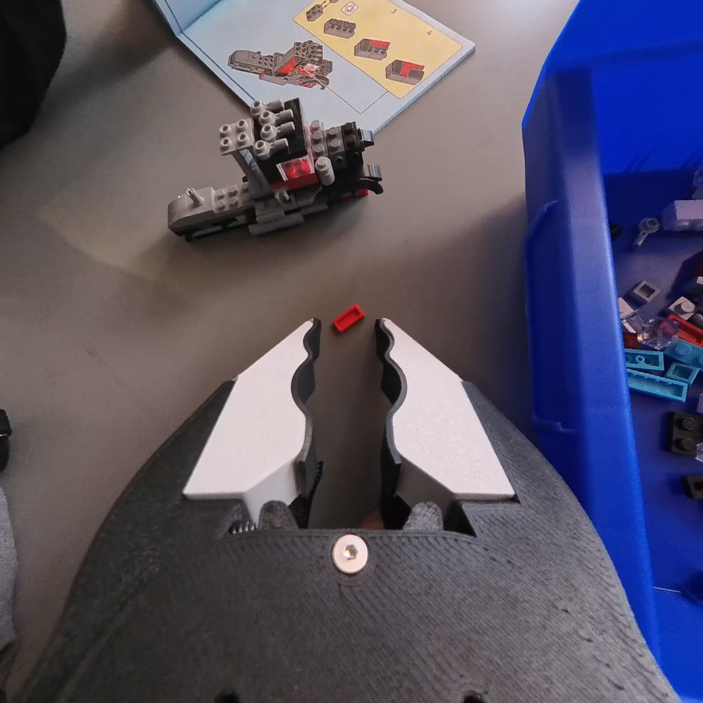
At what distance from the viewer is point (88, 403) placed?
177mm

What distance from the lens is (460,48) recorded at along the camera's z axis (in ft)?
0.605

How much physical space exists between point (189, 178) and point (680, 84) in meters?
0.254

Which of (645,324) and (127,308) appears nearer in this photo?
(645,324)

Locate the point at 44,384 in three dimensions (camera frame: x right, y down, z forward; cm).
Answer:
(-19.3, 2.1, 18.5)

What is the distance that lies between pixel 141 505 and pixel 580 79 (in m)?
0.191

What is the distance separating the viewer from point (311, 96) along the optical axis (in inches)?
7.79

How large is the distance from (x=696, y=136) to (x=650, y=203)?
0.027m

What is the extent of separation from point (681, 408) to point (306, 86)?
0.899ft

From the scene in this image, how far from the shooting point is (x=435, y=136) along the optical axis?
0.176 m

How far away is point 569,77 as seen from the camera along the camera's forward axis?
111 mm

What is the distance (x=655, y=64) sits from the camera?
0.109 m

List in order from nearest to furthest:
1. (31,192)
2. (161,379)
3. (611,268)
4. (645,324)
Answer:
(611,268) < (645,324) < (161,379) < (31,192)

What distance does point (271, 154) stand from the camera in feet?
0.445

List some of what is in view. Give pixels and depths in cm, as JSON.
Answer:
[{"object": "table", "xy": [114, 323], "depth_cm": 18.6}, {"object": "booklet", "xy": [342, 57], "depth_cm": 20.1}]

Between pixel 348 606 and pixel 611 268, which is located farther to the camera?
pixel 611 268

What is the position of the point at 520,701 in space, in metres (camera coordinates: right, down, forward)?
(0.021, 0.044, 0.037)

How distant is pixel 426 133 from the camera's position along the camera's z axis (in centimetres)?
17.7
